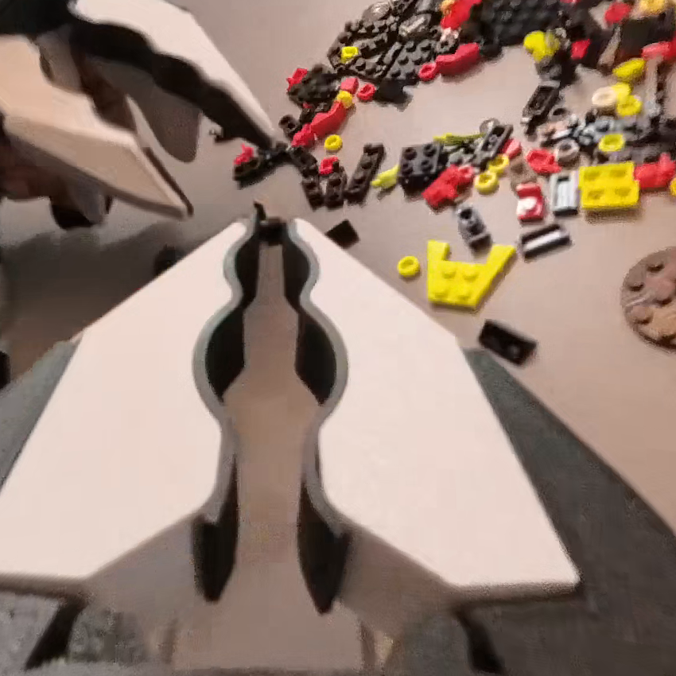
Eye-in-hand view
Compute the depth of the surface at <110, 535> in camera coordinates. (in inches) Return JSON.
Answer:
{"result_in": 2.7}
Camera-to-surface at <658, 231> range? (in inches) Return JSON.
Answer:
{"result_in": 8.1}
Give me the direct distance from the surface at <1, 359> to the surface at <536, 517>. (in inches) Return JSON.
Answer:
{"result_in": 13.0}
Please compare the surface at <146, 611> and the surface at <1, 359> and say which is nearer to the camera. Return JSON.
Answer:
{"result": "surface at <146, 611>"}
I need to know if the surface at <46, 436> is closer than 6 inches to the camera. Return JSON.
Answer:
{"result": true}
